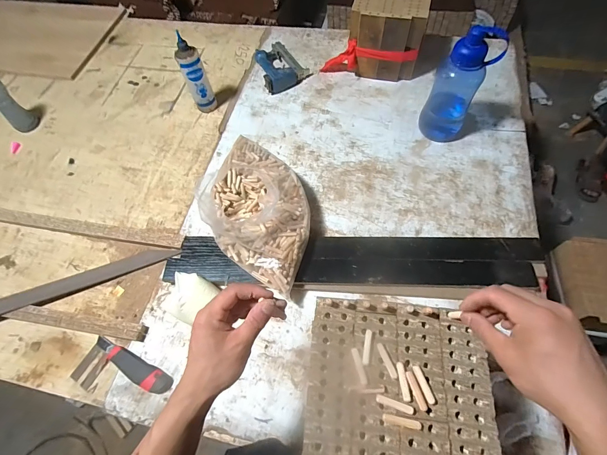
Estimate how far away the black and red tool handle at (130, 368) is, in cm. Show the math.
Edge pixels: (96, 343), (171, 388)
Actual span ~ 17.1 cm
Apparent span = sqrt((171 - 96)**2 + (388 - 343)**2) = 87 px
Focal length ~ 310 px
Distance from the camera = focal length * actual span / apparent span = 310 * 17.1 / 87 = 60.9 cm
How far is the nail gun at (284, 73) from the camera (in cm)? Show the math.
Edge pixels: (273, 43), (291, 87)
Actual span ~ 15.2 cm
Apparent span = sqrt((291 - 273)**2 + (87 - 43)**2) = 48 px
Distance from the camera = focal length * actual span / apparent span = 310 * 15.2 / 48 = 98.2 cm
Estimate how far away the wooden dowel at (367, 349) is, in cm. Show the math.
Edge pixels: (369, 329), (365, 365)
Actual span ~ 4.2 cm
Apparent span = sqrt((369 - 365)**2 + (365 - 329)**2) = 36 px
Distance from the camera = focal length * actual span / apparent span = 310 * 4.2 / 36 = 36.2 cm
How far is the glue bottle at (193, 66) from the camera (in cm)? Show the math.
Edge pixels: (175, 30), (212, 111)
Actual span ~ 24.4 cm
Apparent span = sqrt((212 - 175)**2 + (111 - 30)**2) = 89 px
Distance from the camera = focal length * actual span / apparent span = 310 * 24.4 / 89 = 85.0 cm
